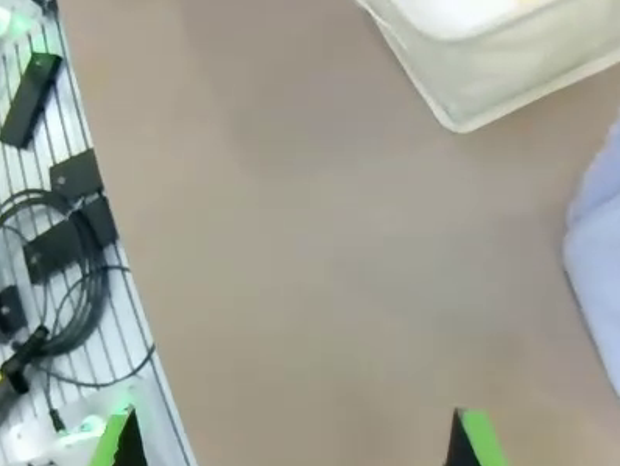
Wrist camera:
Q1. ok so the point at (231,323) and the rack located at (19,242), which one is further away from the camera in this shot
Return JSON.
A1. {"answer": "rack located at (19,242)"}

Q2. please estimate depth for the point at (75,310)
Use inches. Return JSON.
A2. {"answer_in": 26.3}

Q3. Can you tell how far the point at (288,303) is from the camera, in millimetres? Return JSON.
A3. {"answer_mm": 450}

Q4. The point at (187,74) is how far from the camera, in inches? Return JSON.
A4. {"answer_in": 20.3}

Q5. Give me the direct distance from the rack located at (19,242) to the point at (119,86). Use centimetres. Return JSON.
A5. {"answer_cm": 32.0}

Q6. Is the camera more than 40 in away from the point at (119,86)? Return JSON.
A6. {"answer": false}

